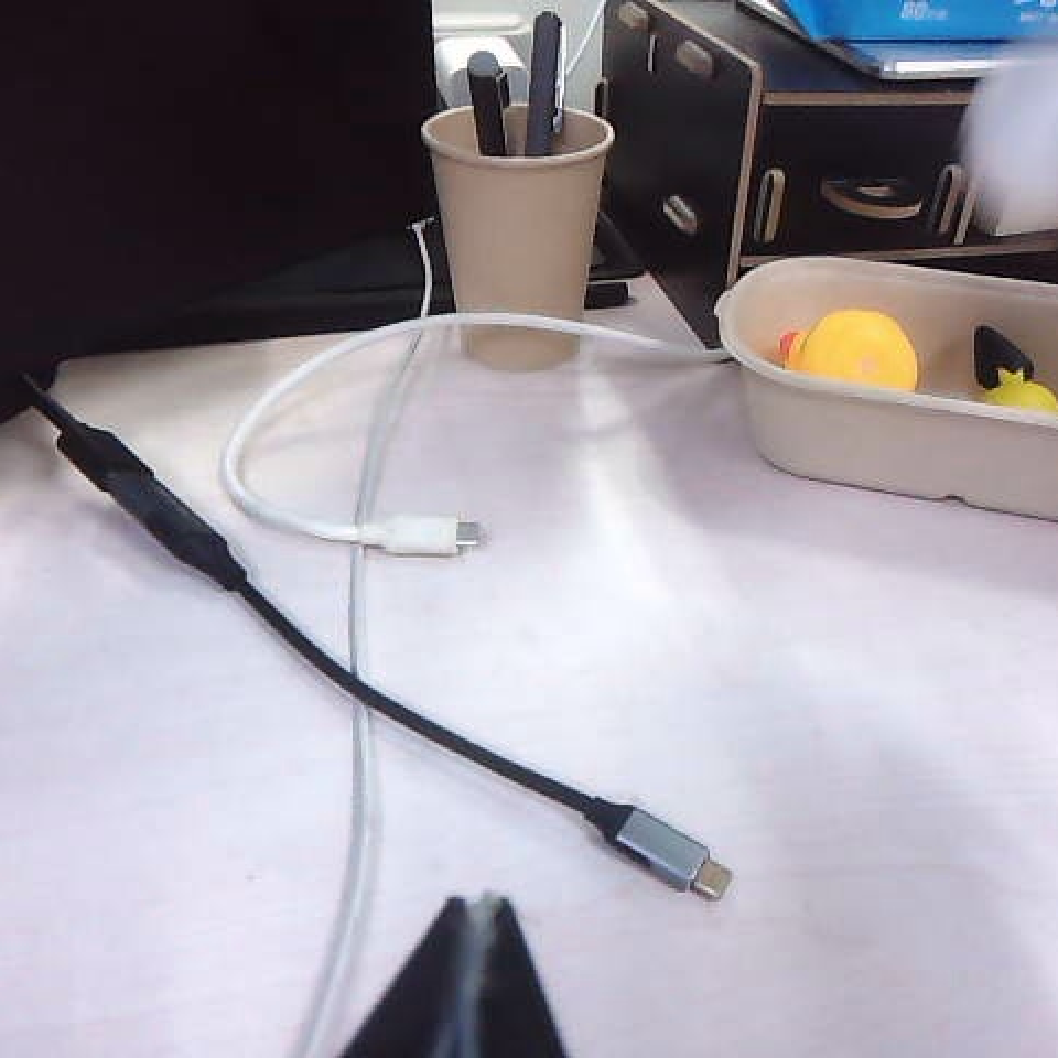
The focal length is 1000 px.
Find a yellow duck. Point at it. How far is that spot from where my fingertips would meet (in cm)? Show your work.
Where the fingertips would meet: pixel (483, 932), depth ≈ 9.5 cm
Yellow duck: pixel (860, 351), depth ≈ 37.6 cm
Forward = object depth − fingertip depth = 37.6 − 9.5 = 28.1 cm
Right of the fingertips ≈ 11.4 cm
Down from the fingertips ≈ -10.6 cm
Straight-line distance = √(forward² + right² + down²) = √(28.1² + 11.4² + (-10.6)²) = 32.1 cm
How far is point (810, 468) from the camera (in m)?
0.367
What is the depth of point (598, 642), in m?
0.301
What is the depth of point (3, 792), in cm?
25.3
